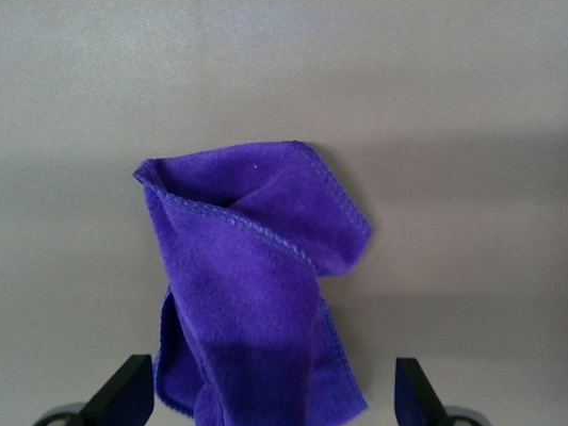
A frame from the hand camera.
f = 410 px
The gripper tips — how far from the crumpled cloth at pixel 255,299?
~3.0 centimeters

